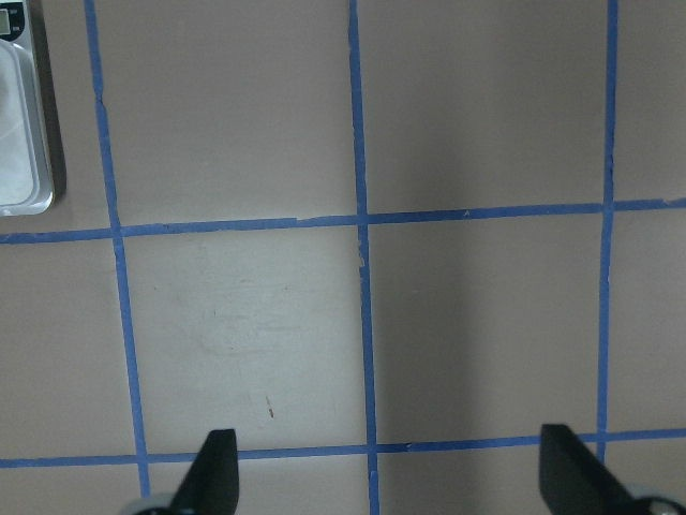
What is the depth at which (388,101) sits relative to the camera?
1.551 feet

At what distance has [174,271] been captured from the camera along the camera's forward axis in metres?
0.494

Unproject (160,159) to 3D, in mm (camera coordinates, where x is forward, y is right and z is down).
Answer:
(479, -179, -96)

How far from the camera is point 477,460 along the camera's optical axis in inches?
20.62

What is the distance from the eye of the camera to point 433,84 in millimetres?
471

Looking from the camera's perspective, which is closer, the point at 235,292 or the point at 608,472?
the point at 608,472

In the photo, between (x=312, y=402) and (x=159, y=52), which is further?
(x=312, y=402)

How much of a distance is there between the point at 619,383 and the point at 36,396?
0.601 metres

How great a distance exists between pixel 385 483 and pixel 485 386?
148 millimetres

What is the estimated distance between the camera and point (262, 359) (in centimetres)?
50.8

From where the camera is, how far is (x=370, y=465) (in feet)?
1.721

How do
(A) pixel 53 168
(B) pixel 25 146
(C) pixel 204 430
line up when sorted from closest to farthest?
(B) pixel 25 146
(A) pixel 53 168
(C) pixel 204 430

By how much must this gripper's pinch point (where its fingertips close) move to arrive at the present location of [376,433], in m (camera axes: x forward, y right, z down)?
(0.359, 0.020, 0.125)

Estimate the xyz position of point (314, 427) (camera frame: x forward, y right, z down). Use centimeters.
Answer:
(51.8, -3.3, 17.5)

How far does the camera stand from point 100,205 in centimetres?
48.4

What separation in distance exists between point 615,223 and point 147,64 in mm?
477

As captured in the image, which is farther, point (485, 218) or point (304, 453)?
point (304, 453)

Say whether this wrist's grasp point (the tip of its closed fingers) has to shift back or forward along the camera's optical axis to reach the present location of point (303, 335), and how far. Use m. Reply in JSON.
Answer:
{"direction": "forward", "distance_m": 0.344}

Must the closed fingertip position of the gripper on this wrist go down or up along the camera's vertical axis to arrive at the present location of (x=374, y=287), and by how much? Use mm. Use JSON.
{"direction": "up", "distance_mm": 30}

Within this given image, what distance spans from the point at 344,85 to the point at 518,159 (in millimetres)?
181

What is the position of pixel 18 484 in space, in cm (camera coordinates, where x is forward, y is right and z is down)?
(52.4, -34.7, 23.9)

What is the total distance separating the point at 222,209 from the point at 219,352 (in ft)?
0.475

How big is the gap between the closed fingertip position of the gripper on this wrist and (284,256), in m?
0.346

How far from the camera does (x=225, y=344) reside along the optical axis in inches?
19.88

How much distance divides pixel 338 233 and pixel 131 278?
0.211 m

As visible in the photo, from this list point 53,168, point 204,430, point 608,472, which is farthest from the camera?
point 204,430

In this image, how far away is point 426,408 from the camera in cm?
51.6
